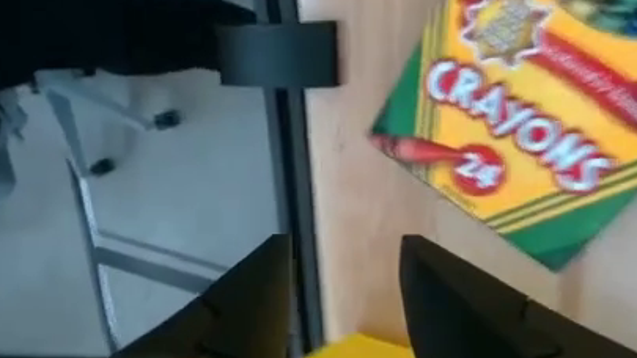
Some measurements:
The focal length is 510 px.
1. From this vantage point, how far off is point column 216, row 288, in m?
Roughly 0.078 metres
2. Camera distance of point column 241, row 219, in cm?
Roughly 145.9 centimetres
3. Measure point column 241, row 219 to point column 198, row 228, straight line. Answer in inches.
Roughly 7.4 inches
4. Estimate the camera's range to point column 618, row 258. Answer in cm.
Roughly 16.7 centimetres
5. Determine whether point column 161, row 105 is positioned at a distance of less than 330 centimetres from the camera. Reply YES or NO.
YES
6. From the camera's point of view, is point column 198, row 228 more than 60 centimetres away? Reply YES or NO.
YES
